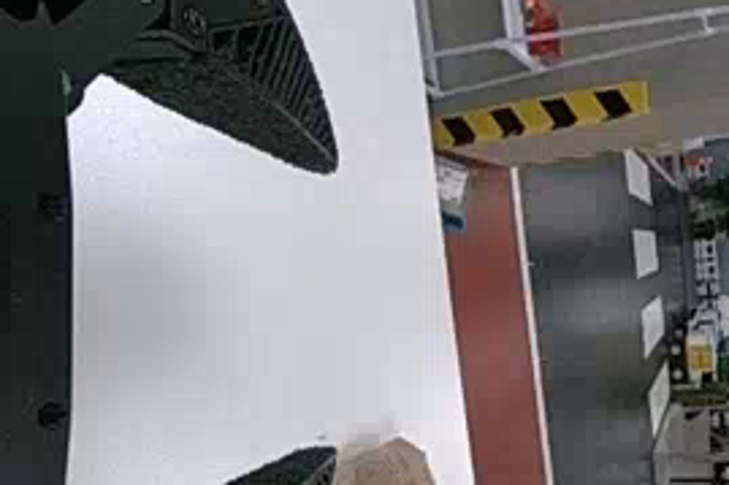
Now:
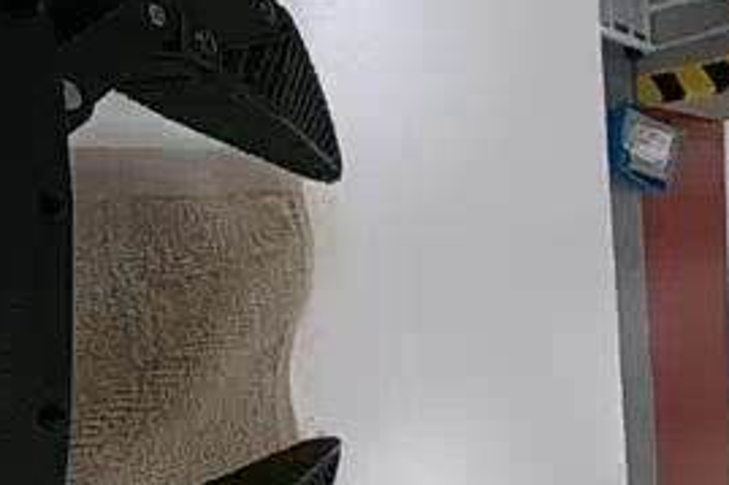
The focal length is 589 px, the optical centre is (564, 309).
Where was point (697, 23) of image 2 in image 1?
[481, 73]
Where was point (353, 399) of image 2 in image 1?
[209, 272]
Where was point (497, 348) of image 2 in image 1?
[342, 258]
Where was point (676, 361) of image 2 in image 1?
[485, 396]
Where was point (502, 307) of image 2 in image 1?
[344, 222]
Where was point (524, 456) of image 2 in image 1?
[372, 368]
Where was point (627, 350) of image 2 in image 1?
hidden
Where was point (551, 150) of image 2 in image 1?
[379, 93]
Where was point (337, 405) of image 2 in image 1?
[193, 273]
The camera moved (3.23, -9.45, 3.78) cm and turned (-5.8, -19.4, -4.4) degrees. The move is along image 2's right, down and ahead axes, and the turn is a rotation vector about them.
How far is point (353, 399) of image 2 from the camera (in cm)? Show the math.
Same point in image 1: (209, 272)
Lens distortion: small
With the camera's turn undone = (209, 272) rotated by (5.8, 19.4, 4.4) degrees = (445, 203)
Shift in y = 203 - 399 = -196 px
Pixels from centre = 203 - 309 = -106 px
Depth = (focal length * move down - pixels from centre * move ahead) / shift = (589 * (-9.45) - (-106) * 3.78) / (-196) = (-5566.05 - (-400.68)) / (-196) = -5165.37 / (-196) = 26.4 cm
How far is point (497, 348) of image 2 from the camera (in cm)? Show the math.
Same point in image 1: (342, 258)
Lens distortion: small
With the camera's turn undone = (342, 258) rotated by (5.8, 19.4, 4.4) degrees = (556, 193)
Shift in y = 193 - 348 = -155 px
Pixels from centre = 193 - 309 = -116 px
Depth = (focal length * move down - pixels from centre * move ahead) / shift = (589 * (-9.45) - (-116) * 3.78) / (-155) = (-5566.05 - (-438.48)) / (-155) = -5127.57 / (-155) = 33.1 cm
